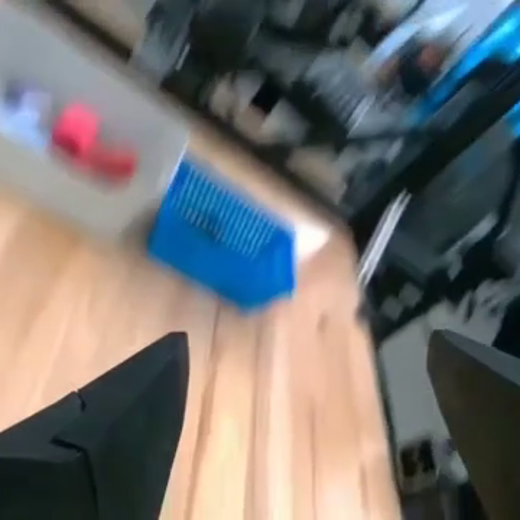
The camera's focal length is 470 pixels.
Input: What move in the plane at right angles to the fingers makes the tool tip face the red block at 75,130 head-on?
Output: Left 18.0 cm and up 2.6 cm.
Input: How far away along the pointing direction is the red block at 75,130 from the gripper fingertips?
Output: 33.7 cm.
